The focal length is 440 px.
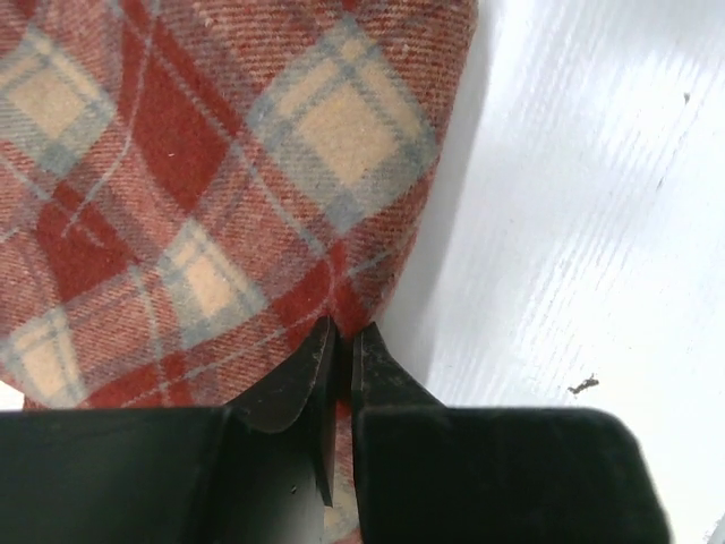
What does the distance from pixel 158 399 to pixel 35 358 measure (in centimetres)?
6.6

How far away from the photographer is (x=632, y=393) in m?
0.179

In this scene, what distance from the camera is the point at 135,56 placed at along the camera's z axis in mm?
157

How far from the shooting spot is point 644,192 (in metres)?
0.161

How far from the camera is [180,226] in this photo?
0.166 m

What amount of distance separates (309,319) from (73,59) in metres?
0.136

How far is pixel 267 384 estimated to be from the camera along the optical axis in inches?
3.52

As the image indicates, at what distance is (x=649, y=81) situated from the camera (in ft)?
0.503

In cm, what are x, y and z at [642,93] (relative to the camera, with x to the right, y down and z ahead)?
(9.8, -6.5, 15.5)

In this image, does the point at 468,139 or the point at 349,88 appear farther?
the point at 468,139

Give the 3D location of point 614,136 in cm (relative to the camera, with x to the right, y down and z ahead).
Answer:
(9.0, -5.2, 16.0)

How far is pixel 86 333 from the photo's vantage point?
0.596 ft

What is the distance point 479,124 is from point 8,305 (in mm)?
213

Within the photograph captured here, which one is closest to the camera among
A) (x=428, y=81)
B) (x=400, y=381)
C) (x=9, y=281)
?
(x=400, y=381)

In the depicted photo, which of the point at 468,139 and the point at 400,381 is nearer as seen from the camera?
the point at 400,381

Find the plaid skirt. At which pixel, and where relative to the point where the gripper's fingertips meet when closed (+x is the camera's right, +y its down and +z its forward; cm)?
(227,180), offset (-4.3, -5.1, 0.7)

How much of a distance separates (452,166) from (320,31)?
70 mm

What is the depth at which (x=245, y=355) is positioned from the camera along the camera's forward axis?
16.3 centimetres
